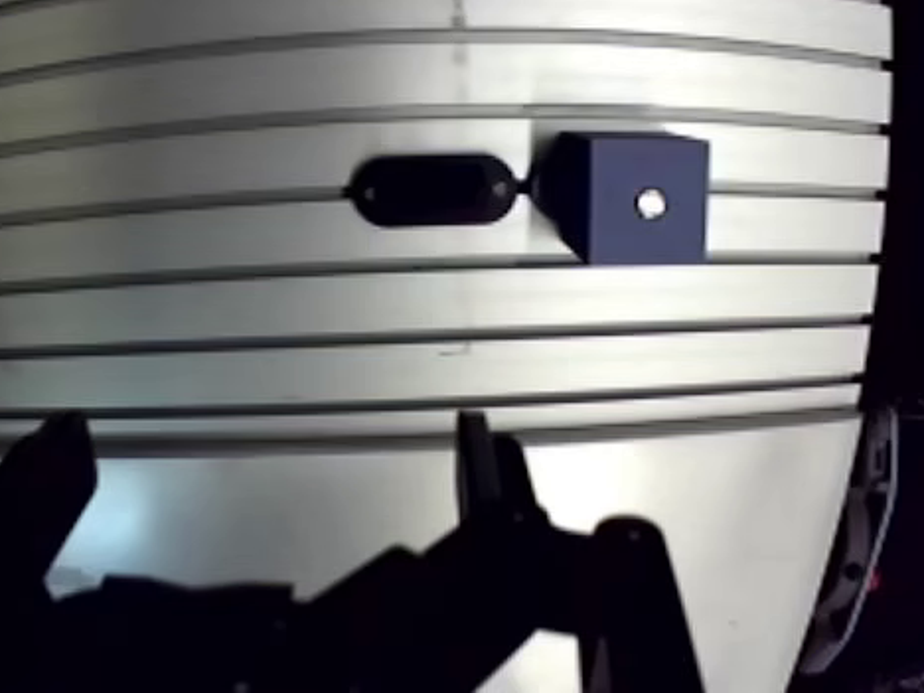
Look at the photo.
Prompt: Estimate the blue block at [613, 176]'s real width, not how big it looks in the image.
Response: 74 mm.

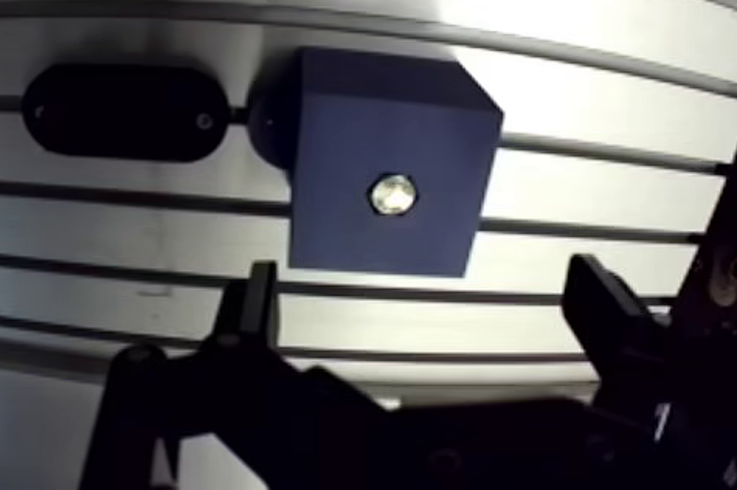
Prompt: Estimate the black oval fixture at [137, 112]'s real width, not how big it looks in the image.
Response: 44 mm.

